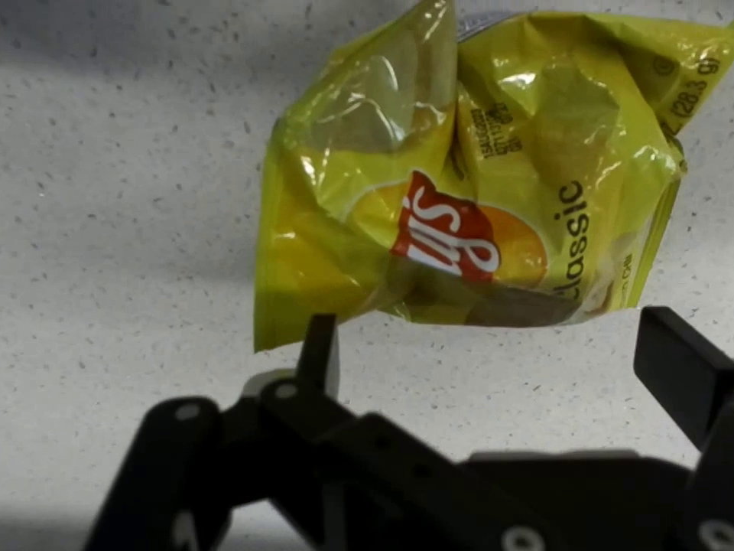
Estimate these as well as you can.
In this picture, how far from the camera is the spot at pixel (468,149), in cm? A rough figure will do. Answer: 18
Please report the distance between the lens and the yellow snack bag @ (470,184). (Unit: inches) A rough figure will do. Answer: 7
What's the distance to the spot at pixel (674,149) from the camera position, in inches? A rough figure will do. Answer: 6
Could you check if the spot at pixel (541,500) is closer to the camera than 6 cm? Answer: No.
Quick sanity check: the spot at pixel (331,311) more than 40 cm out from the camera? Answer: No.
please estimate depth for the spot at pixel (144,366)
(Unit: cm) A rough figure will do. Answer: 28
